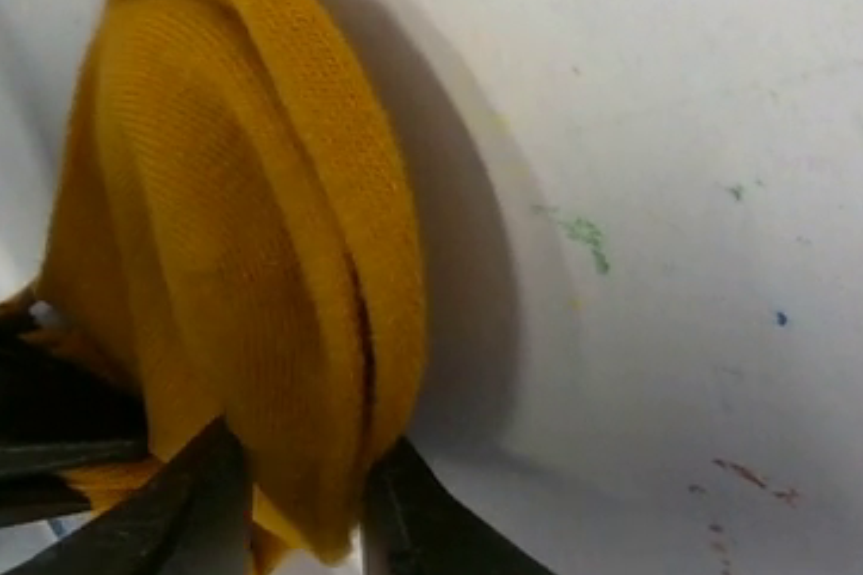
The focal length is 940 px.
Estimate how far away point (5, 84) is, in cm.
18.5
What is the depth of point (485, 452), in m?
0.133
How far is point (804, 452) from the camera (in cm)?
9.2
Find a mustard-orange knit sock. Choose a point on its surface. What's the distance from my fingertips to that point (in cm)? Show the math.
Where the fingertips would meet: pixel (305, 431), depth ~ 14.9 cm
Mustard-orange knit sock: pixel (232, 258), depth ~ 12.2 cm
Forward = object depth - fingertip depth = 12.2 - 14.9 = -2.7 cm
Right of the fingertips ~ -0.9 cm
Down from the fingertips ~ -2.6 cm
Total distance = sqrt(forward**2 + right**2 + down**2) = sqrt((-2.7)**2 + (-0.9)**2 + (-2.6)**2) = 3.9 cm
